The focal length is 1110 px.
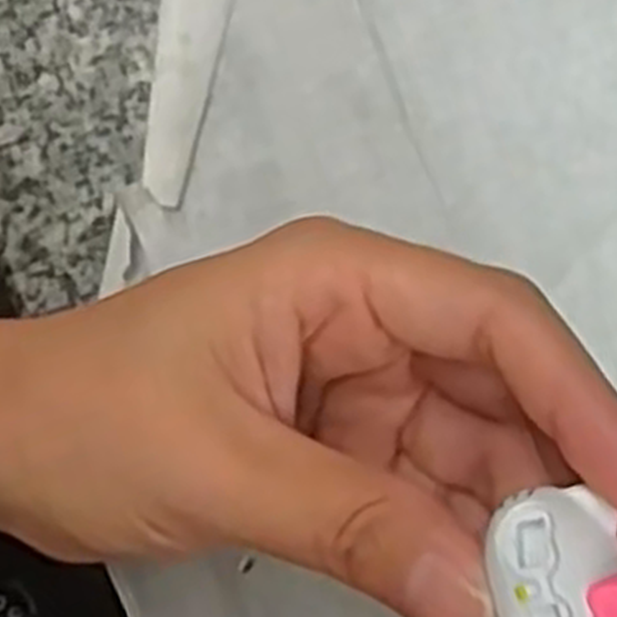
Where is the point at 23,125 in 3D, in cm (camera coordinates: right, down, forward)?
(-7.0, -4.6, 28.1)

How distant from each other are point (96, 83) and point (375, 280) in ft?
0.417

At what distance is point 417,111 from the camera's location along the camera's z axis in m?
0.265

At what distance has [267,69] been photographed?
0.270 meters

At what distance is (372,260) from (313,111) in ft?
0.300

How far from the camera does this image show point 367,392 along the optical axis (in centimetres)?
20.7

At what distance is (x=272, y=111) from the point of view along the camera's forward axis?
0.270m

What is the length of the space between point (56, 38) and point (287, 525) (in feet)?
0.512

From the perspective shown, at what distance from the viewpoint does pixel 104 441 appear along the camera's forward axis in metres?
0.190

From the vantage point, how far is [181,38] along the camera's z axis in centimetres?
27.0

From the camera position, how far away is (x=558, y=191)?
0.855 ft

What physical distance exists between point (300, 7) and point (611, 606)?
0.163m

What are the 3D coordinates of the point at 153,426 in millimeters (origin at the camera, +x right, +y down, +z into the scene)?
(-24, 18, 187)

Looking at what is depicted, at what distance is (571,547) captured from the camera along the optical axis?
0.165 m

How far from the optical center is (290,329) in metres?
0.190

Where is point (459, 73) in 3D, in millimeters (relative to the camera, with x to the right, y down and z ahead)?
(37, -57, 264)
